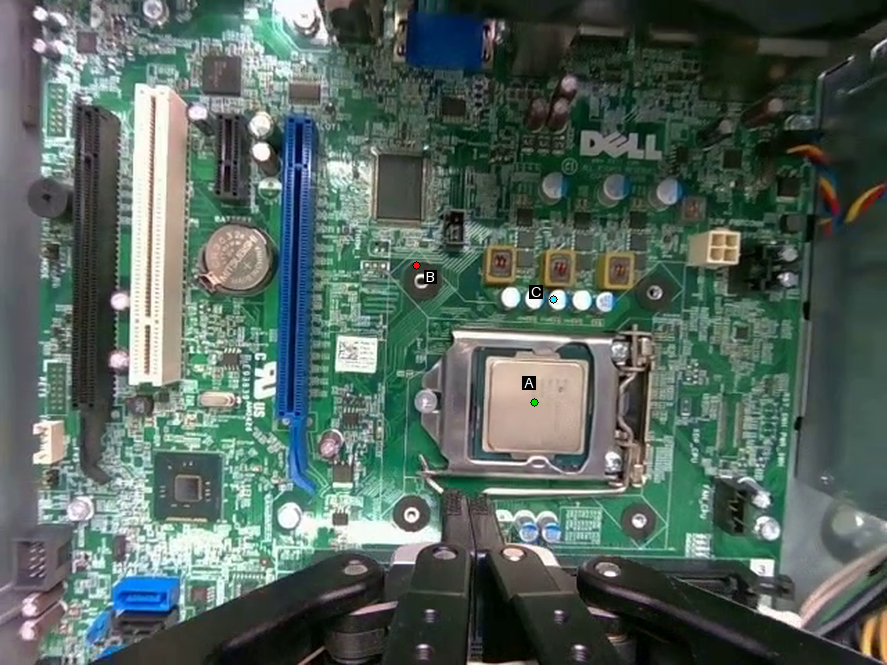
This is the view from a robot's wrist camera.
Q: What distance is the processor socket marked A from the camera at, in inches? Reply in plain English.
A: About 6.8 inches.
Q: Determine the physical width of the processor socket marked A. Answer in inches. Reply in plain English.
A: Maybe 1.3 inches.
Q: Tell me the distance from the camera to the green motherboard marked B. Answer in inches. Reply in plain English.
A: Maybe 6.8 inches.
